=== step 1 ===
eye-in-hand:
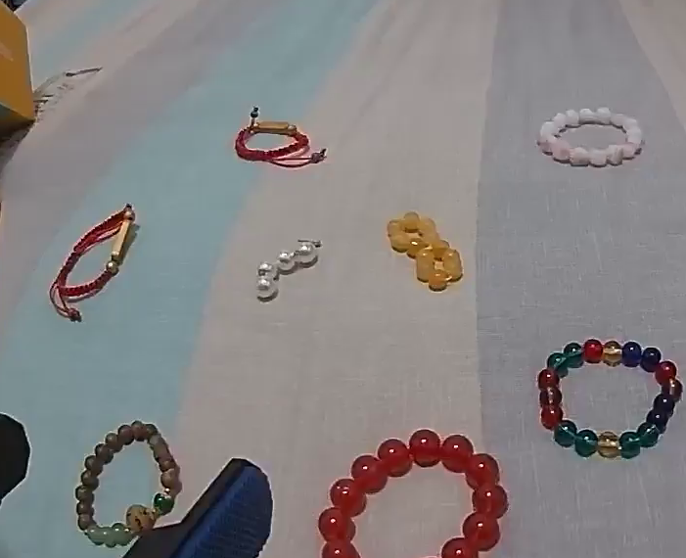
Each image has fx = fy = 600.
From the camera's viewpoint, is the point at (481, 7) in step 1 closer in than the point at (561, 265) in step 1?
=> No.
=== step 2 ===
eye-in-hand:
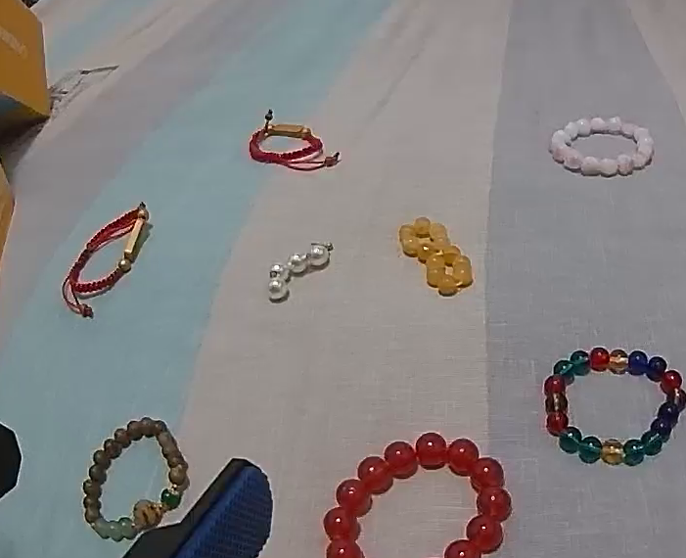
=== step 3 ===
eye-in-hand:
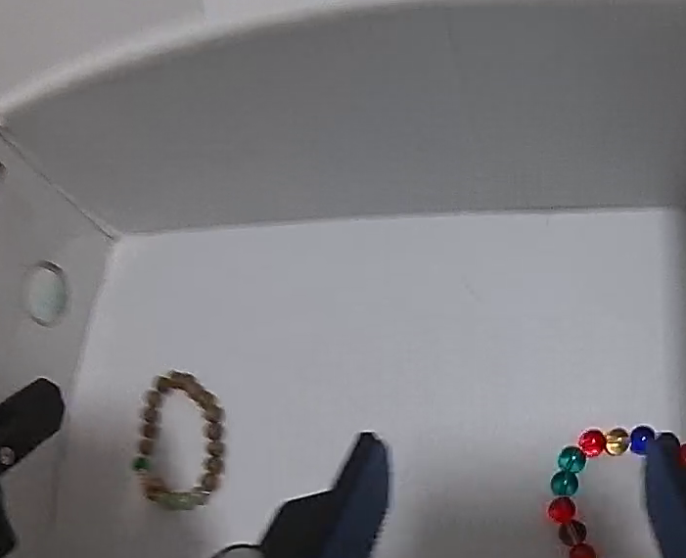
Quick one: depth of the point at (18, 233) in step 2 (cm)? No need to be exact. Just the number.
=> 44
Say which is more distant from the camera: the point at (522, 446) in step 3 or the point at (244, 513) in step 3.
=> point at (244, 513) in step 3
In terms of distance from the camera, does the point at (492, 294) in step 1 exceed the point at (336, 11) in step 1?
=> No.
